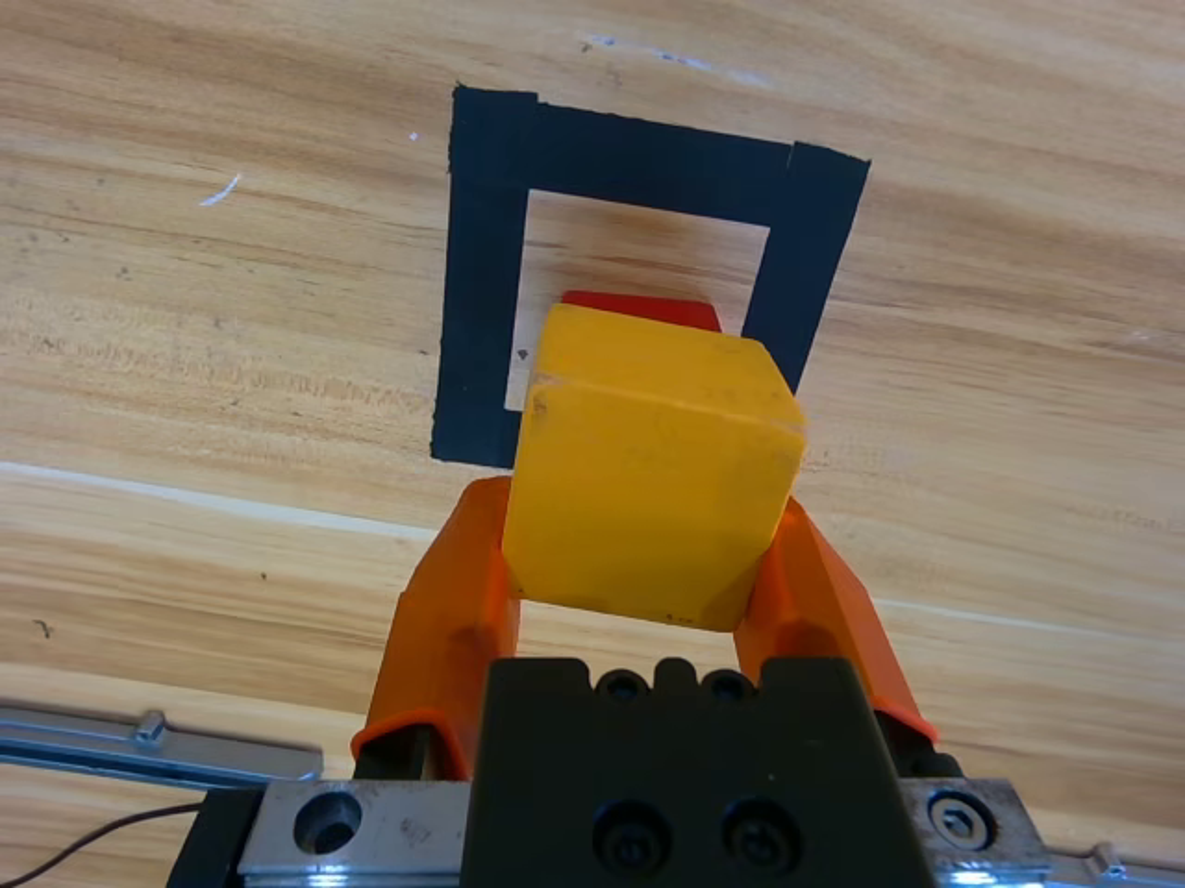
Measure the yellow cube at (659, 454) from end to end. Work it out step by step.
Actual size ≈ 5.2 cm
Opposite edges: (629, 614), (683, 329)
Size in pixels = √((683 - 629)² + (614 - 329)²) = 290 px
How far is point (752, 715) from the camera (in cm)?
7.5
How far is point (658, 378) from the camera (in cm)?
11.2
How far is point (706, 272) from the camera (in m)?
0.191
